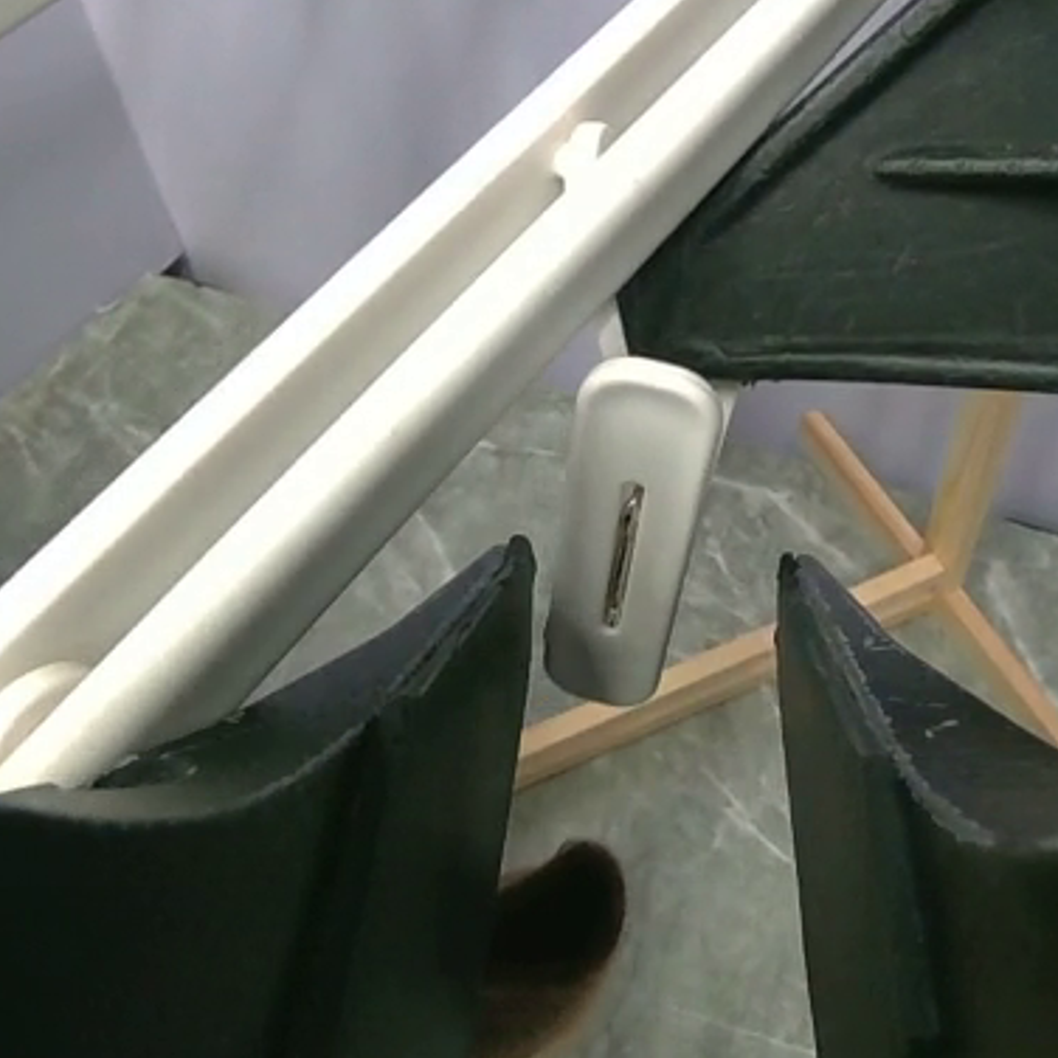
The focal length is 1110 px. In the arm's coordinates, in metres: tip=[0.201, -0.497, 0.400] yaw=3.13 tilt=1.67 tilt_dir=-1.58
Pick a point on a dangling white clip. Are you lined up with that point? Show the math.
Dangling white clip: pixel (648, 429)
Spot straight below the gripper: (653, 574)
Error right in the image ≈ 0.000 m
Error up in the image ≈ -0.009 m (measured in the arm's xy plane; from this camera angle, the point appears above the landing spot)
Image right, in the arm's axes = (cos(yaw), sin(yaw)) = (cos(3.13), sin(3.13)) = (-1.000, 0.012)
Image up, in the arm's axes = (-sin(yaw), cos(yaw)) = (-0.012, -1.000)
Move = error right × image right + error up × image up = 0.000 × (-1.000, 0.012) + (-0.009) × (-0.012, -1.000) = (0.000, 0.009) m
New position = tip + move = (0.201, -0.497) + (0.000, 0.009) = (0.201, -0.488) m
Distance to move = √(0.000² + 0.009²) = 0.009 m
Lined up (within 0.02 m)? 0.009 < 0.02, so yes
